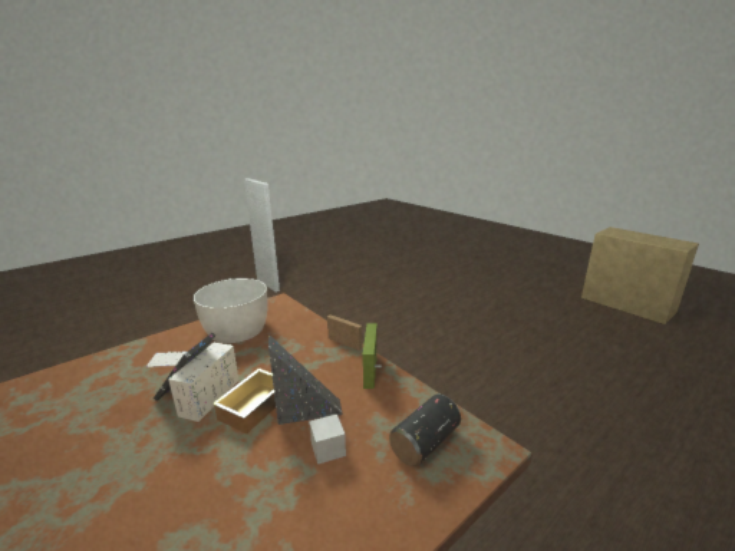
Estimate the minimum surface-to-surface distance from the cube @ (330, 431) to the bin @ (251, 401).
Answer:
11.4 cm
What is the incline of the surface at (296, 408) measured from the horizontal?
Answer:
90 degrees
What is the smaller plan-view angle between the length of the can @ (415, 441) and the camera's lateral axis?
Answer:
46 degrees
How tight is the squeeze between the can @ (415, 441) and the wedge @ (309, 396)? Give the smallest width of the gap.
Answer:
12.5 cm
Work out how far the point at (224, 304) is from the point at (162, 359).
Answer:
22.2 cm
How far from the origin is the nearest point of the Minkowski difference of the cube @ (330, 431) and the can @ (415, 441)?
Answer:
7.2 cm
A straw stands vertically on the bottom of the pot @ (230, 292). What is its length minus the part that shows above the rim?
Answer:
10.2 cm
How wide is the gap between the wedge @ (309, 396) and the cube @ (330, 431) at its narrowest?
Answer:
4.9 cm
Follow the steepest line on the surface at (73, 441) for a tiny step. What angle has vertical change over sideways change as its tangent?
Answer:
0 degrees
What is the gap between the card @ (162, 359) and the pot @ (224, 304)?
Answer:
5.6 cm
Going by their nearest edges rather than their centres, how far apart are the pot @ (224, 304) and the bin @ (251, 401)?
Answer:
17.7 cm
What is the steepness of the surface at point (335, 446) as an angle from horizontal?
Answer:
90 degrees
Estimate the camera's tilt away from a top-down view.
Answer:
67 degrees
